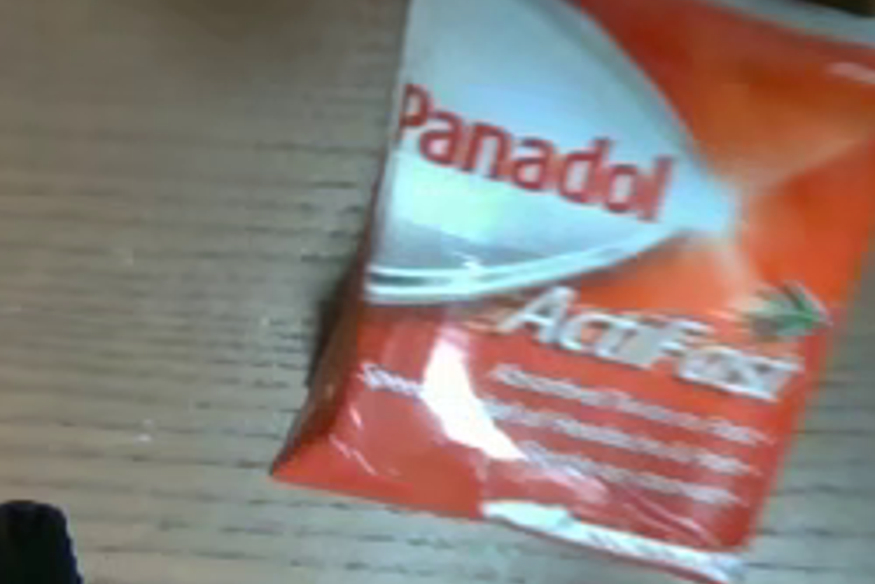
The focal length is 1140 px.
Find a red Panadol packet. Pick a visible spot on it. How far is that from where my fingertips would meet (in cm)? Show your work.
Where the fingertips would meet: pixel (573, 558), depth ≈ 9.5 cm
Red Panadol packet: pixel (656, 138), depth ≈ 14.7 cm
Ahead = object depth − fingertip depth = 14.7 − 9.5 = 5.2 cm
Right of the fingertips ≈ 1.0 cm
Down from the fingertips ≈ -3.6 cm
Total distance = √(ahead² + right² + down²) = √(5.2² + 1.0² + (-3.6)²) = 6.4 cm
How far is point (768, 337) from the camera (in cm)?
15.4
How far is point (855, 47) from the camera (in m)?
0.150
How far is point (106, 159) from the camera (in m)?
0.179
